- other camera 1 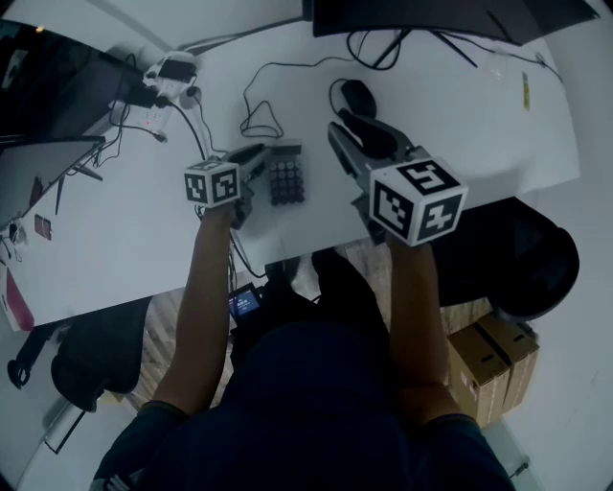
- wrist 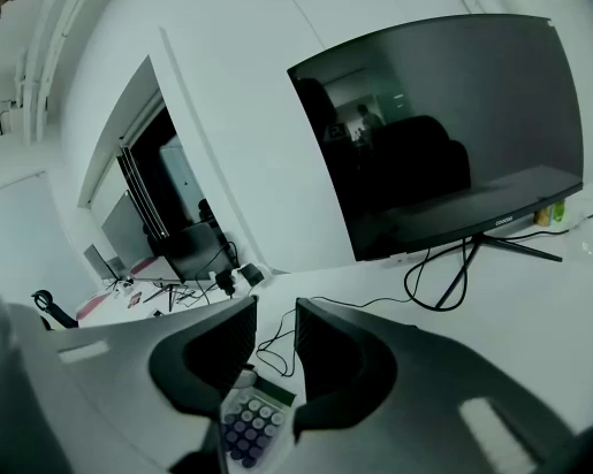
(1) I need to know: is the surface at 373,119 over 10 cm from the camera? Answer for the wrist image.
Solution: yes
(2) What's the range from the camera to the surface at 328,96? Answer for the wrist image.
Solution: 21.8 cm
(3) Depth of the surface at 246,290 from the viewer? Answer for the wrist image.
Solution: 54.4 cm
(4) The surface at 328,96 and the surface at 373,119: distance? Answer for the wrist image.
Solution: 7.7 cm
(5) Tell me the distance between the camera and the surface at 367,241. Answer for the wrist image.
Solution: 32.4 cm
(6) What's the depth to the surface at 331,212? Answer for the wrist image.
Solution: 54.5 cm
